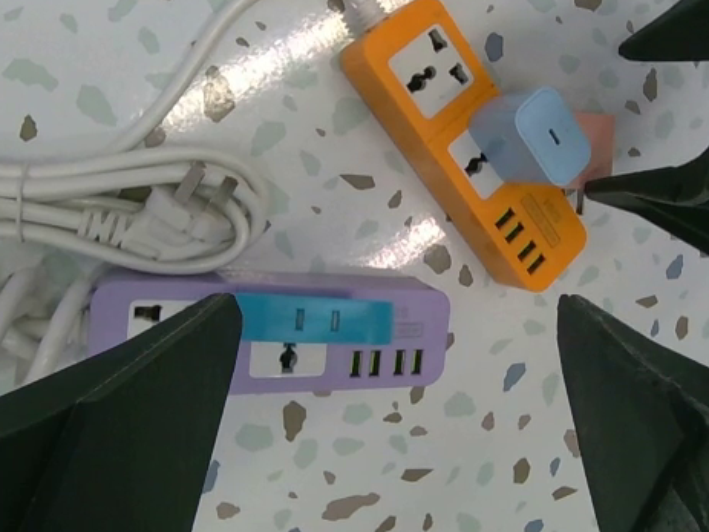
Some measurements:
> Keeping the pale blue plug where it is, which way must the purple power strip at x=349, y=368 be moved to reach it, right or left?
right
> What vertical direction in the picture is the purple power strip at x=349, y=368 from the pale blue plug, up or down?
down
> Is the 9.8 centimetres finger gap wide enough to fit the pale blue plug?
yes
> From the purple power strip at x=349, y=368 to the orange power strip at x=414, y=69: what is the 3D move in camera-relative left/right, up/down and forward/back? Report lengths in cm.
3.0 to the right, then 13.9 up, then 0.1 back
